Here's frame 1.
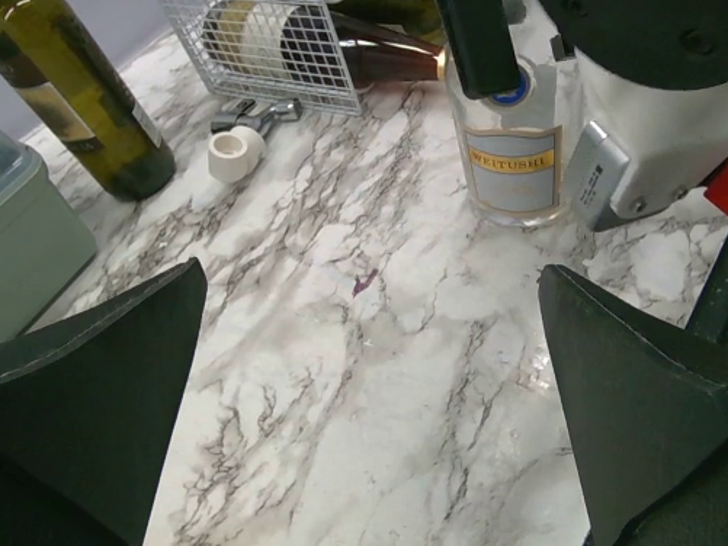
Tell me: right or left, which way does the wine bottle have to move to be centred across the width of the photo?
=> left
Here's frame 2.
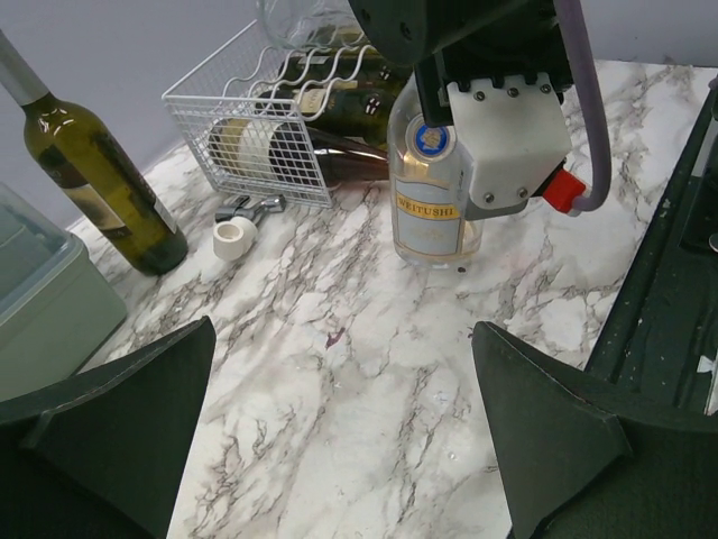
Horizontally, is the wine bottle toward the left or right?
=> left
